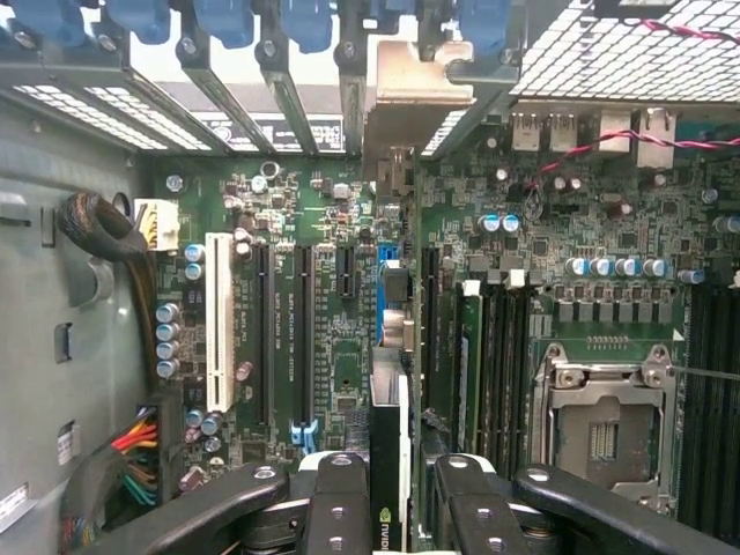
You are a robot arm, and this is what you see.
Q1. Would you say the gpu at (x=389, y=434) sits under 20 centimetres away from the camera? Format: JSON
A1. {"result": true}

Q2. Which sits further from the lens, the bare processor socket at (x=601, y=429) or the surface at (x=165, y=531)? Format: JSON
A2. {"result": "bare processor socket at (x=601, y=429)"}

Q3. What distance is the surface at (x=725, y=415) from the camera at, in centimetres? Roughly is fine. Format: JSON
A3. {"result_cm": 24}

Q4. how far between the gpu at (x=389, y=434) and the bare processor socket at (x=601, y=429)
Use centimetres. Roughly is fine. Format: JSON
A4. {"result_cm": 17}

